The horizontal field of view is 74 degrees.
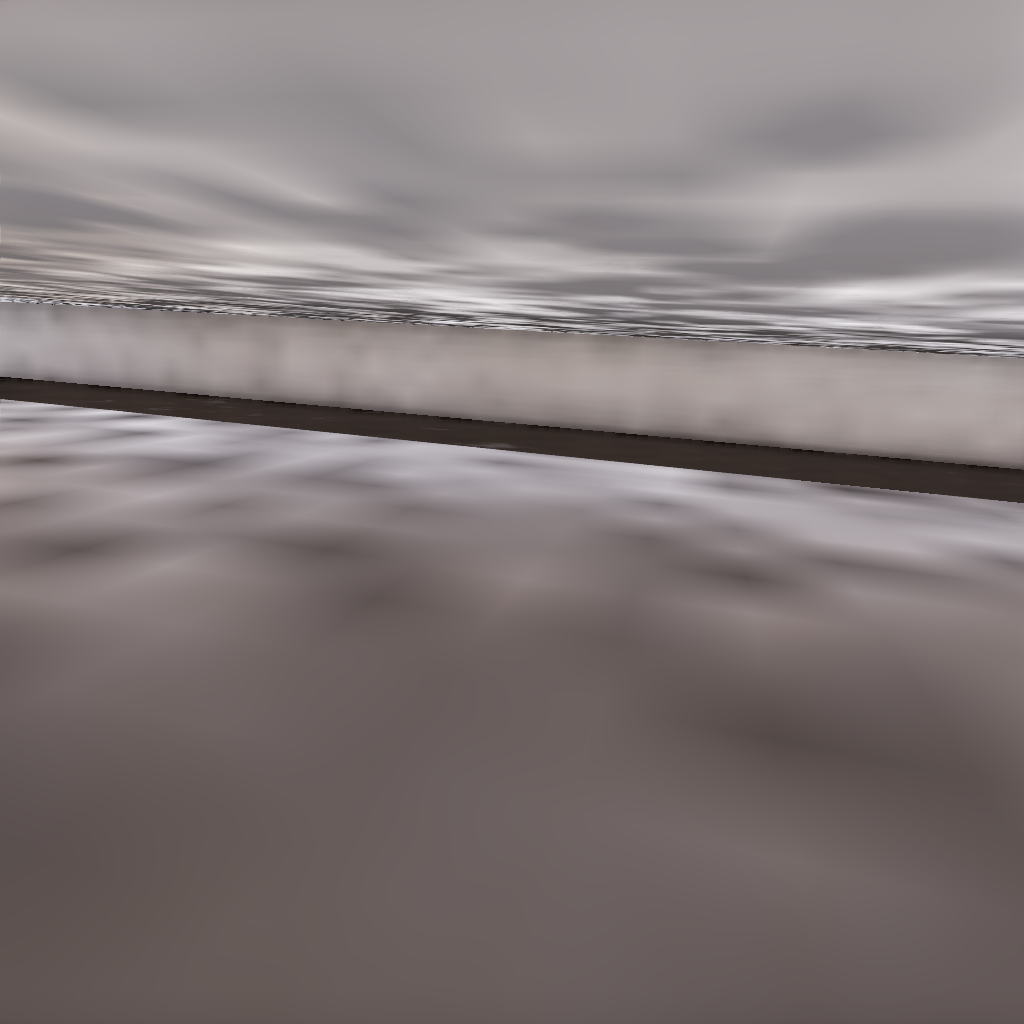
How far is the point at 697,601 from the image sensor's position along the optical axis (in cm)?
23.6

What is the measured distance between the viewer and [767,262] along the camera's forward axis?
0.122 m

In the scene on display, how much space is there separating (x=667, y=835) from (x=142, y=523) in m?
0.255

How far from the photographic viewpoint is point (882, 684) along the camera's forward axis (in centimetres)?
18.3

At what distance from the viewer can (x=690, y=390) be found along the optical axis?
0.695m

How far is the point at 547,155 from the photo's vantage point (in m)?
0.063

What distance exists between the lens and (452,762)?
0.450 feet

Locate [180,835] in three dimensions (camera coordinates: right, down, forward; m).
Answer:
(-0.055, 0.054, 0.113)

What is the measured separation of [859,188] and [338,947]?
0.113 metres

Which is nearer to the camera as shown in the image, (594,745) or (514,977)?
(514,977)

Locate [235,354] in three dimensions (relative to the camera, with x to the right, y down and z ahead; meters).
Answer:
(-0.339, -0.193, 0.829)

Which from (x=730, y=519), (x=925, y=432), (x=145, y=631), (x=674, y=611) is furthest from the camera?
(x=925, y=432)

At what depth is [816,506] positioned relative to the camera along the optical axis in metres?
0.408

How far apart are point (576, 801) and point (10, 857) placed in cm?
9.3

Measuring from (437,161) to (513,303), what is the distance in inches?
8.69

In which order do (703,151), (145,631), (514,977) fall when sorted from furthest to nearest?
(145,631) → (514,977) → (703,151)

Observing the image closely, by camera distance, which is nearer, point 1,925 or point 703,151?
point 703,151

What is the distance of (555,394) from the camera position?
733mm

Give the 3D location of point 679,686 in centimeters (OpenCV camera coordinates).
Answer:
(4.3, 4.5, 17.5)

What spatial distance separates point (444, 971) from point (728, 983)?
39 mm

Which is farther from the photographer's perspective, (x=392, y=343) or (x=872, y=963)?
(x=392, y=343)

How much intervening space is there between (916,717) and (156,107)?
0.189 meters

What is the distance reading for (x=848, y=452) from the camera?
66.7 centimetres
